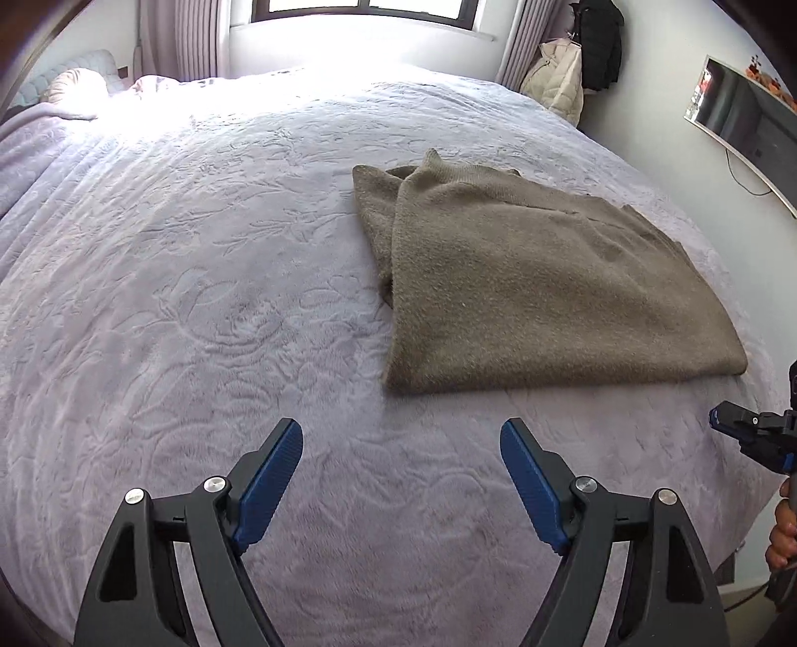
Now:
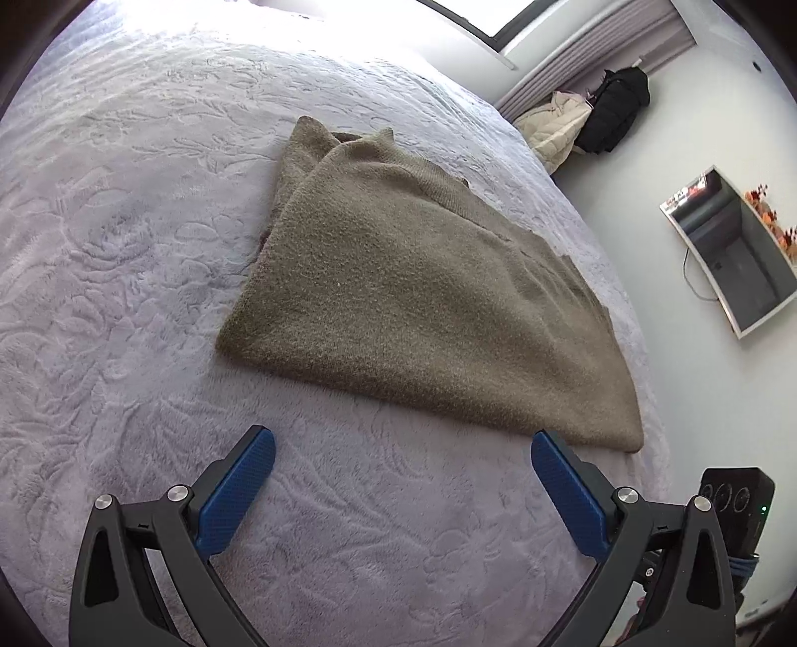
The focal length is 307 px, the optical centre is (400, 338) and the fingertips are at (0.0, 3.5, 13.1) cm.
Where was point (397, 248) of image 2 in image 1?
[494, 257]
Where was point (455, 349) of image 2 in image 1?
[570, 327]
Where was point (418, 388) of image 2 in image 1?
[554, 368]
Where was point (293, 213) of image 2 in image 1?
[402, 257]
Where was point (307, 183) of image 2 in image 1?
[399, 227]
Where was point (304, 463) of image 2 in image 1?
[485, 453]
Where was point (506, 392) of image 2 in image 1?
[621, 350]
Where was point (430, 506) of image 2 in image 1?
[586, 463]
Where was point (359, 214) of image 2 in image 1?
[453, 239]
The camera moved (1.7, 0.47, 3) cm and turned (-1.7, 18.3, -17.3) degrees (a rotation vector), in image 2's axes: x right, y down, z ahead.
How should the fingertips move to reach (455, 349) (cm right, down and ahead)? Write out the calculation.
In image 1: (570, 327)
Lens distortion: too large to triangulate
Depth by eye ≈ 17.9 cm
Right of the camera = (x - centre x) × depth / focal length = (455 - 400) × 17.9 / 307 = 3.2 cm
Down from the camera = (y - centre y) × depth / focal length = (349 - 338) × 17.9 / 307 = 0.6 cm
From the fingertips = (right, down, depth) - fingertips = (3.2, 0.6, 17.9) - (0.0, 3.5, 13.1) = (3.2, -2.9, 4.8) cm
Between the fingers? no
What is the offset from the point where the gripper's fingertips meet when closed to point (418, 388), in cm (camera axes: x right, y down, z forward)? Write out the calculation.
In image 1: (554, 368)
Lens distortion: too large to triangulate
Depth by eye ≈ 15.1 cm
Right of the camera = (x - centre x) × depth / focal length = (418 - 400) × 15.1 / 307 = 0.9 cm
Down from the camera = (y - centre y) × depth / focal length = (388 - 338) × 15.1 / 307 = 2.5 cm
From the fingertips = (right, down, depth) - fingertips = (0.9, 2.5, 15.1) - (0.0, 3.5, 13.1) = (0.9, -1.0, 2.0) cm
Between the fingers? no
